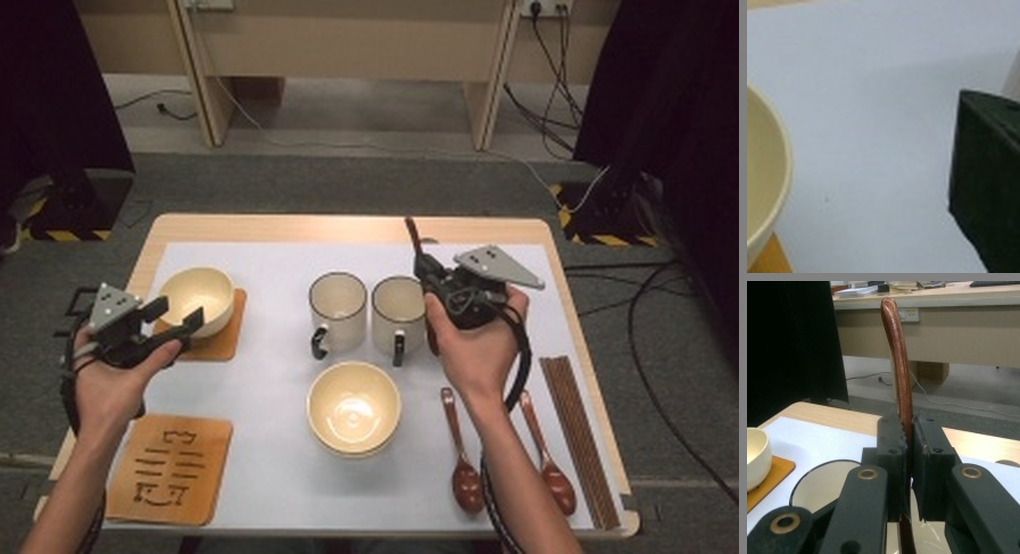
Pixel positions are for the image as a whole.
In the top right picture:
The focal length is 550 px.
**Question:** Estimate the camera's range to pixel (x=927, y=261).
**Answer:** approx. 273 mm

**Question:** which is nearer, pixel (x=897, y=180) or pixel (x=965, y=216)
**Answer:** pixel (x=965, y=216)

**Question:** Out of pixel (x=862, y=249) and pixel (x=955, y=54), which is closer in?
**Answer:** pixel (x=862, y=249)

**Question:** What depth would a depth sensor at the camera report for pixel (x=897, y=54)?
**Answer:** approx. 387 mm

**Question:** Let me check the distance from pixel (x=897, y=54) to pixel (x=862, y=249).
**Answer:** approx. 163 mm

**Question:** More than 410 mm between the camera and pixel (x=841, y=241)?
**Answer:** nope

